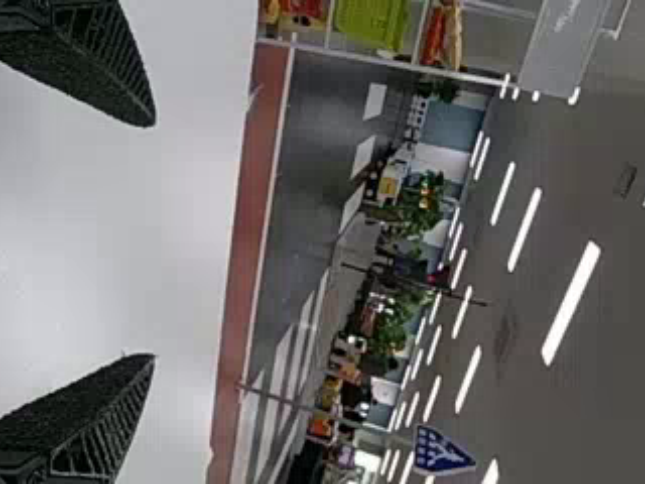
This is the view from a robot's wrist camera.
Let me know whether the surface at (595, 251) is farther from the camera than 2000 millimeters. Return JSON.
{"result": true}
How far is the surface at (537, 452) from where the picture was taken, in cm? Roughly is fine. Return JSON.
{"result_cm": 404}
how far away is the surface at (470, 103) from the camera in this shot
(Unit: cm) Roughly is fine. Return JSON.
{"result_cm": 1202}
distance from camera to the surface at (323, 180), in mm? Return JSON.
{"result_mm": 4927}
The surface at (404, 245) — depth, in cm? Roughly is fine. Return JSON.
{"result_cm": 1075}
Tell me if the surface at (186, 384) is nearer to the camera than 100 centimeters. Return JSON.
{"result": true}
